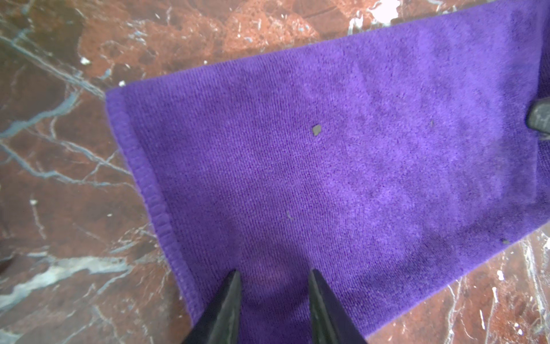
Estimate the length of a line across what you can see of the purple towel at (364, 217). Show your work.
Real span ≈ 15.0 cm
Opposite edges: (325, 41), (388, 321)
Span in the image = √((388 − 325)² + (321 − 41)²) = 287 px
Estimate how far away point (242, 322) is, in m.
0.095
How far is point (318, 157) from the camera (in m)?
0.103
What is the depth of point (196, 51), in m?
0.093
